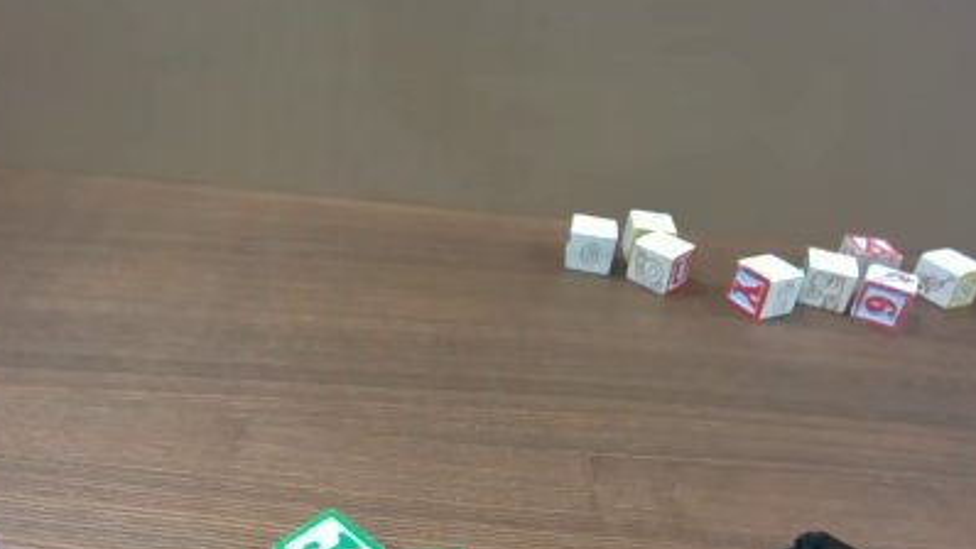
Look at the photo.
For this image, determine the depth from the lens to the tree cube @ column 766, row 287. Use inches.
19.6 inches.
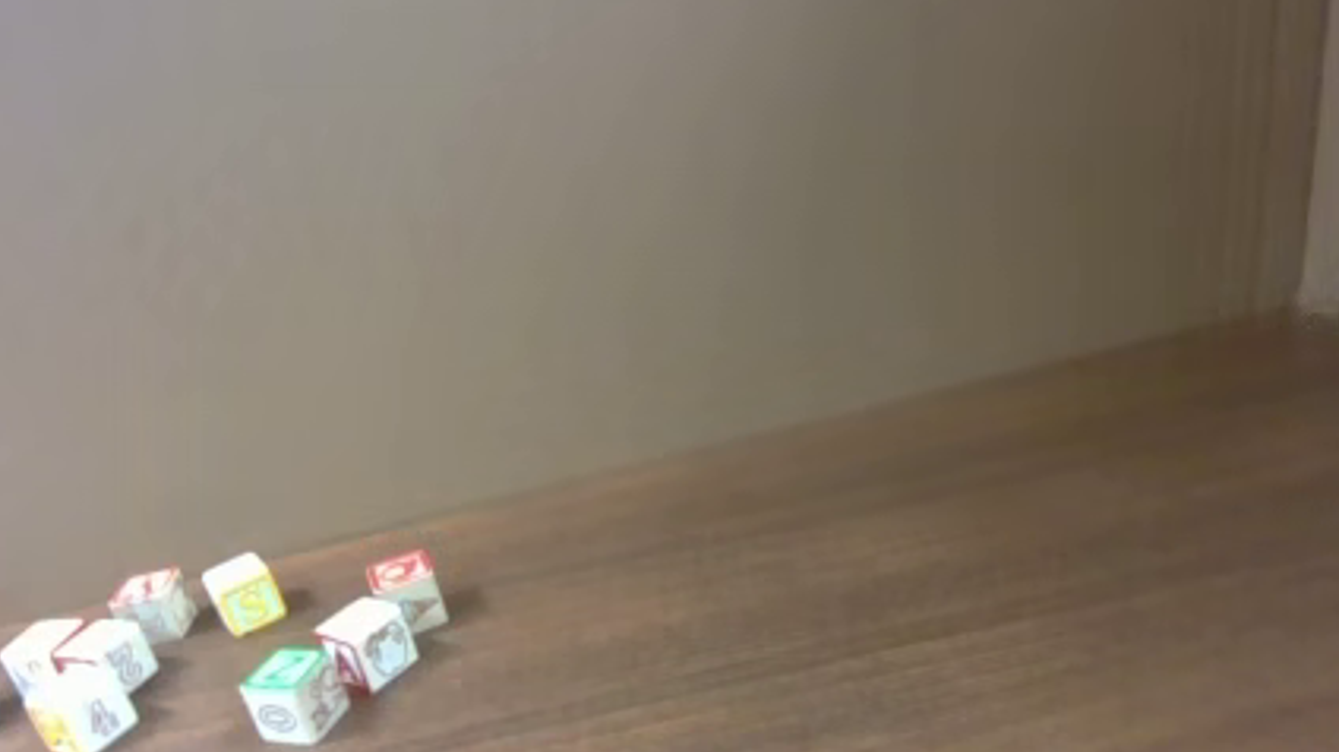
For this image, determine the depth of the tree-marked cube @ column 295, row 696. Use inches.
16.9 inches.
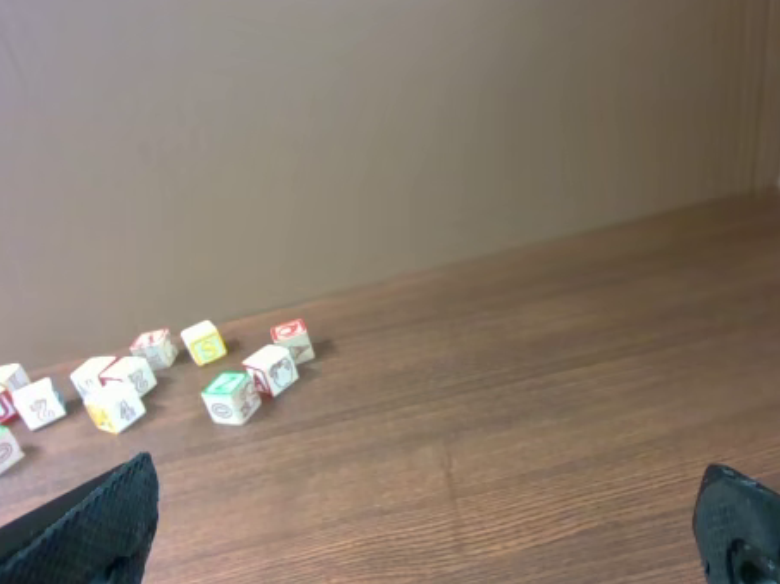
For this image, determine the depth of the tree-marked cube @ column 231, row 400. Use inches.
16.9 inches.
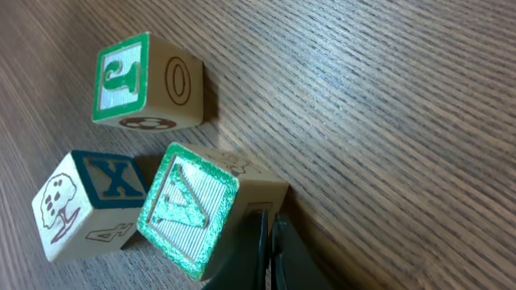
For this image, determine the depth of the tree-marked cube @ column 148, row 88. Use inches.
4.4 inches.
